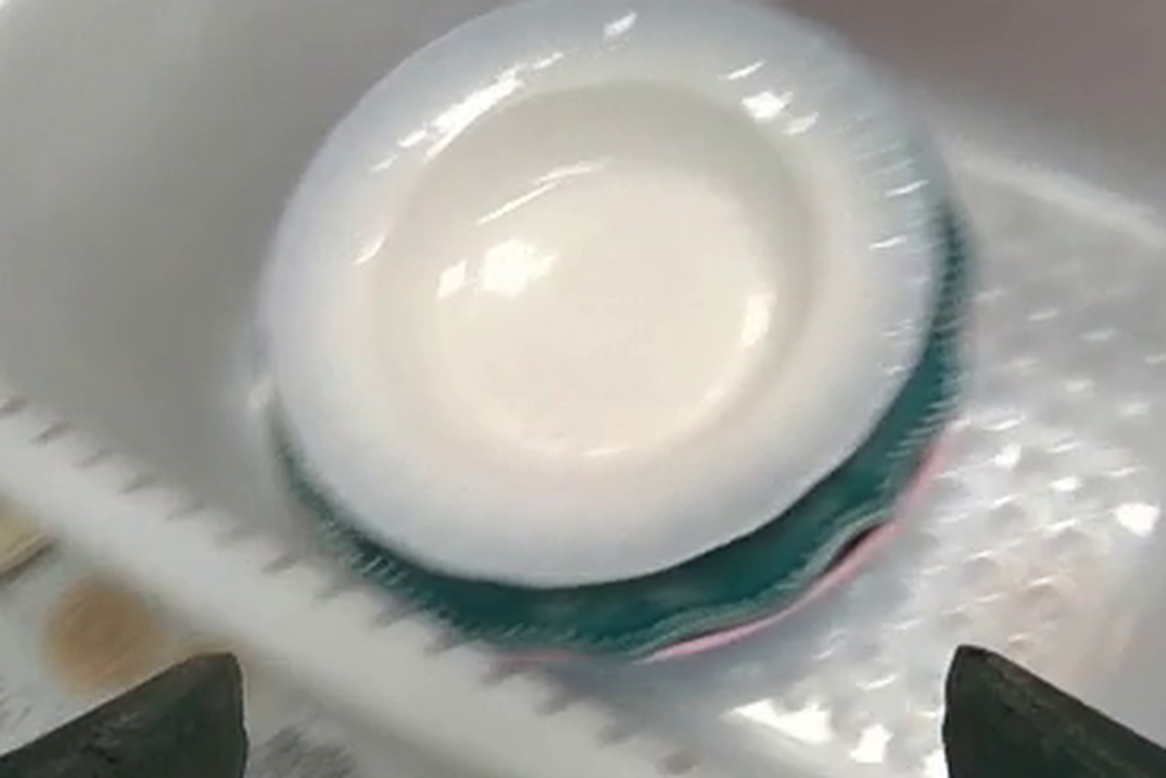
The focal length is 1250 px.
[request] is the cream plate at (x=608, y=273) thinner than 10 cm across
Return JSON.
[reply] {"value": false}
[request] Compute the depth of the speckled plate at (x=763, y=574) in camera coordinates. Give it in centimeters. Return JSON.
[reply] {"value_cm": 31.3}
[request] Estimate how far from the lens the cream plate at (x=608, y=273) is. Give it in centimeters. Return JSON.
[reply] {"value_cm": 35.8}
